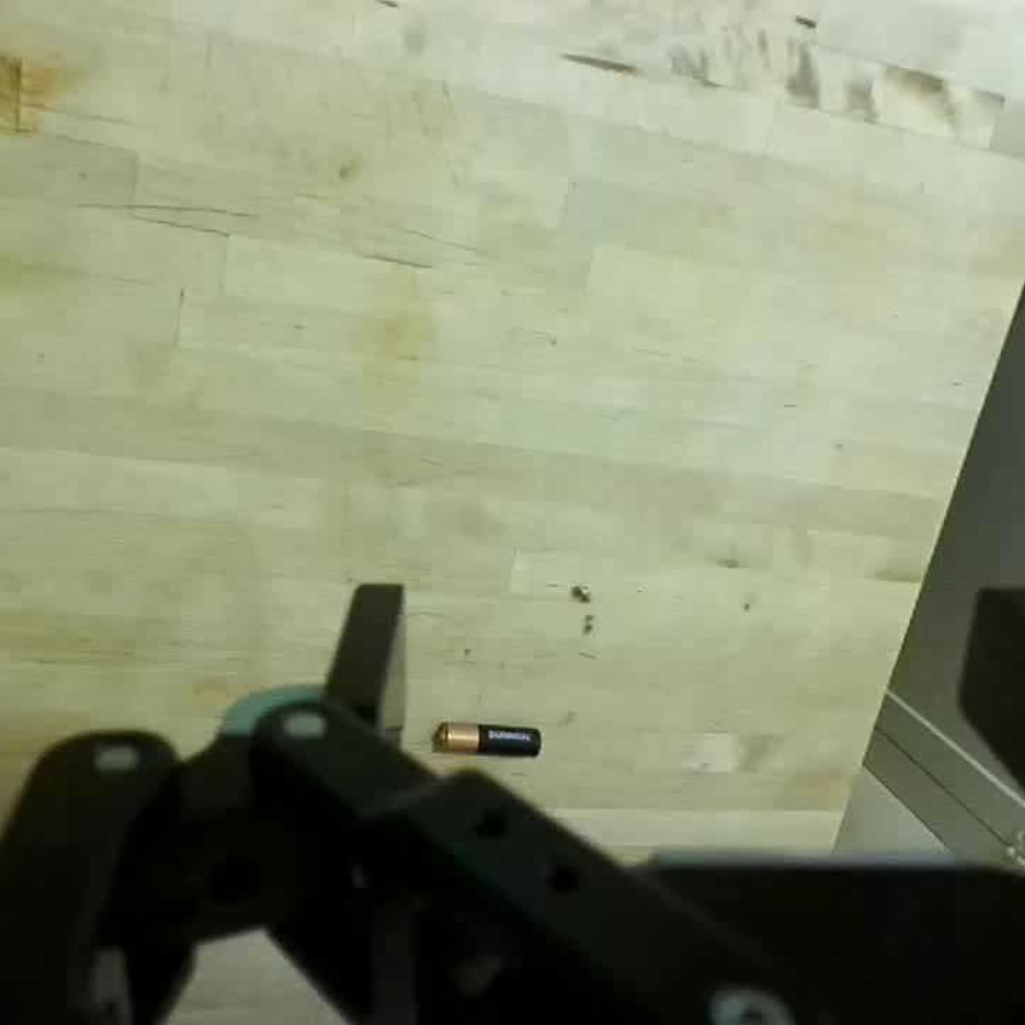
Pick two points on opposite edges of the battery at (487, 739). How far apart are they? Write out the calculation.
True size ≈ 5.3 cm
Edge pixels: (432, 736), (541, 742)
Size in pixels = √((541 - 432)² + (742 - 736)²) = 109 px
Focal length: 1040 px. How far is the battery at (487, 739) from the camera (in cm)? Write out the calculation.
Distance = focal length × true size / size in pixels = 1040 × 5.3 / 109 = 50.6 cm
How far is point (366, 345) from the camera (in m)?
0.429
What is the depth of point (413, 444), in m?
0.449
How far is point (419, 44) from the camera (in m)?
0.394
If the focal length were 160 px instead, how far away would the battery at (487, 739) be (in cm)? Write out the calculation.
Distance = focal length × true size / size in pixels = 160 × 5.3 / 109 = 7.8 cm
